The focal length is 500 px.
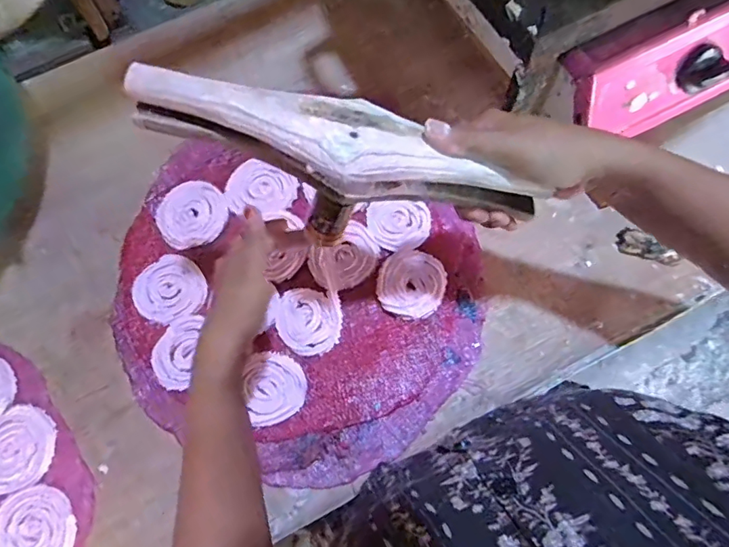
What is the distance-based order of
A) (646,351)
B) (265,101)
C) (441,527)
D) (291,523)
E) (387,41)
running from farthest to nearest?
(646,351) > (387,41) > (291,523) > (265,101) > (441,527)

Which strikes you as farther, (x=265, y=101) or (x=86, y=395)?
(x=86, y=395)

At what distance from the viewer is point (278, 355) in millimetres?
506

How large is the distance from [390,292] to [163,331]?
24.1cm

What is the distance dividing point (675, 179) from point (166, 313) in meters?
0.47

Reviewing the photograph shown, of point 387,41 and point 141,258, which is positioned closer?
point 141,258

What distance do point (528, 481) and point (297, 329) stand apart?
280mm

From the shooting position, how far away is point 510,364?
51.3 cm

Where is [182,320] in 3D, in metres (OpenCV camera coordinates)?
(-0.191, 0.049, 0.517)

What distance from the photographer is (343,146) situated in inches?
12.67

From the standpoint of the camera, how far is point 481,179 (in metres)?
0.35

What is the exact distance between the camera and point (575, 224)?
22.07 inches

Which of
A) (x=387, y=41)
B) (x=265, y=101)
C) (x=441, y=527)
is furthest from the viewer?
(x=387, y=41)

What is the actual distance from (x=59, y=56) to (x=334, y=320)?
0.64 meters

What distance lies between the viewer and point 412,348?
508 millimetres

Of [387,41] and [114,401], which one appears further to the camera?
[387,41]

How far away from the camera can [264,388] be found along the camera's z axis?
1.621ft

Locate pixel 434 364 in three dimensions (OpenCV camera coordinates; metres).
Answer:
(0.070, 0.092, 0.504)

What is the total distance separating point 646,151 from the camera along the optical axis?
1.113ft

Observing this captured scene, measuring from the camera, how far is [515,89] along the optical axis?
50.5cm

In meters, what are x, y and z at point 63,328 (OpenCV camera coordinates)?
(-0.321, 0.059, 0.523)

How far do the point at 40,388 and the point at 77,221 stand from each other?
7.69 inches

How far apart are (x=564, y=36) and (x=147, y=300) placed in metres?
0.48
